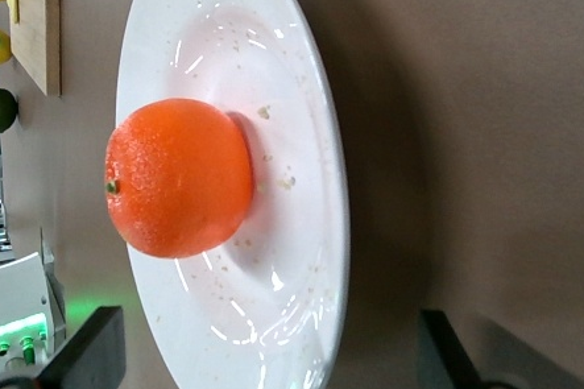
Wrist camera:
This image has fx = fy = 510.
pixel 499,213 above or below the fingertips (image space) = Above
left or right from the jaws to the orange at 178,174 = Left
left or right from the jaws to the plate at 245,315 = Left
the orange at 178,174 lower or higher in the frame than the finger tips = Higher
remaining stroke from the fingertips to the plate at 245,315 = 8.1 centimeters
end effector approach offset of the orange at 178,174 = 5.5 centimeters
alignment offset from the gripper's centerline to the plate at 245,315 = 1.9 centimeters left, then 3.7 centimeters down
